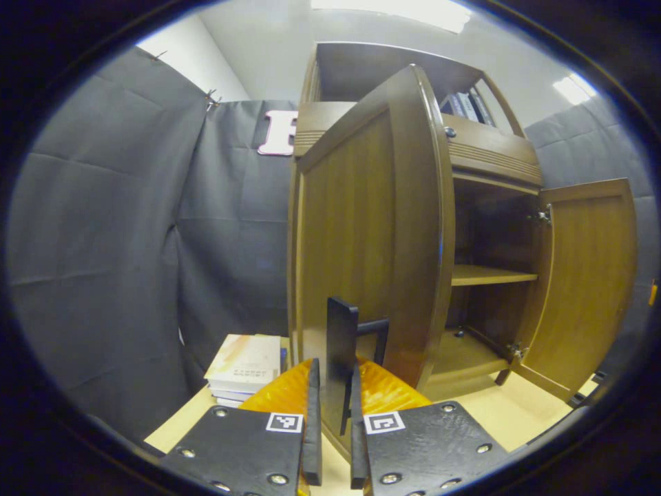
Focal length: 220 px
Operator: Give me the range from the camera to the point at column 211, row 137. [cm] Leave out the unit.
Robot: 98.1
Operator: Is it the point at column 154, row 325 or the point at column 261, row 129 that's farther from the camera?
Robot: point at column 261, row 129
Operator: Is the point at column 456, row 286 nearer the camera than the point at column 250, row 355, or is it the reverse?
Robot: point at column 250, row 355
